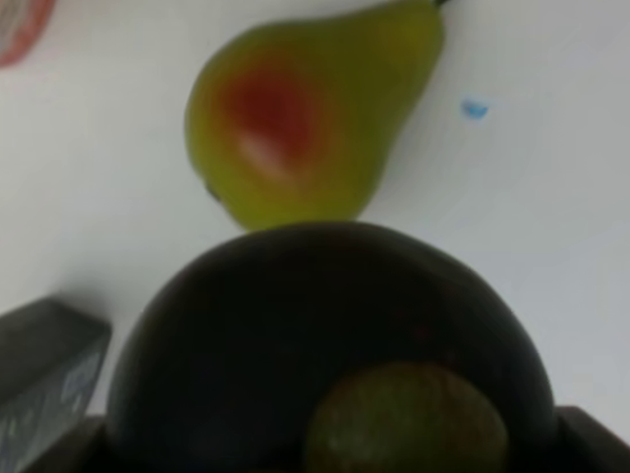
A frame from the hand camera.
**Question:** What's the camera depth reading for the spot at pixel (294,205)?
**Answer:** roughly 24.7 cm

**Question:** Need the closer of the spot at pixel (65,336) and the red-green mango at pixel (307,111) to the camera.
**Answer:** the red-green mango at pixel (307,111)

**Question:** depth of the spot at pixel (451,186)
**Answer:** roughly 30.6 cm

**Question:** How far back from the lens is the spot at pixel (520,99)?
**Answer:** roughly 30.0 cm

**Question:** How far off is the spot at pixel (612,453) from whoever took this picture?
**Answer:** roughly 11.3 cm

